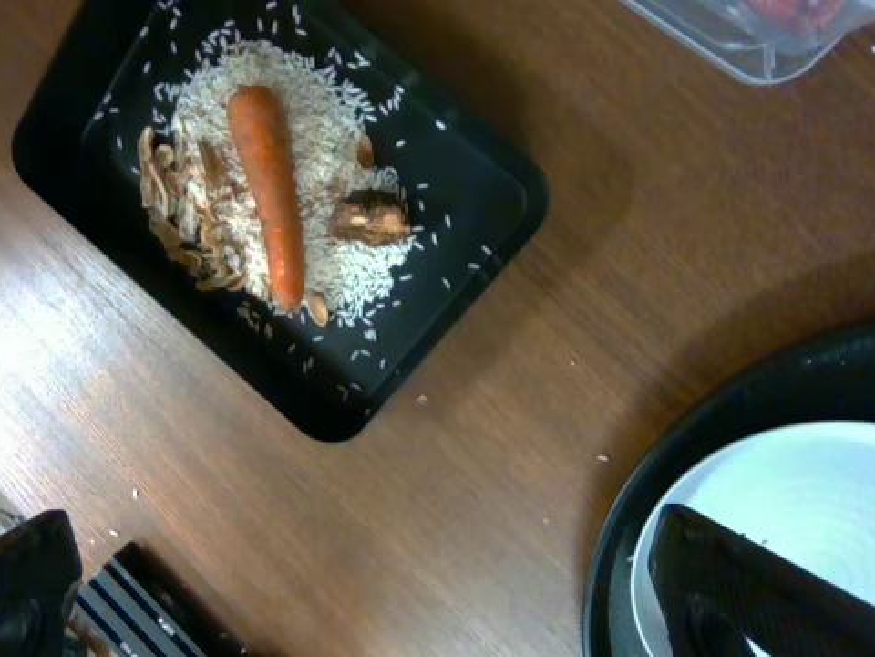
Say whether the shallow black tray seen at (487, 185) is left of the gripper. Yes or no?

No

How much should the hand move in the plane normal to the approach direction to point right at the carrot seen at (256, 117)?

Move 6.2 centimetres to the left and 3.5 centimetres up.

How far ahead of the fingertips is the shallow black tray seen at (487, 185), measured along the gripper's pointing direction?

Around 25.4 centimetres to go.

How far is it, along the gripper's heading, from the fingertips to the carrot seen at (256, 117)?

Roughly 26.6 centimetres ahead of the tips.

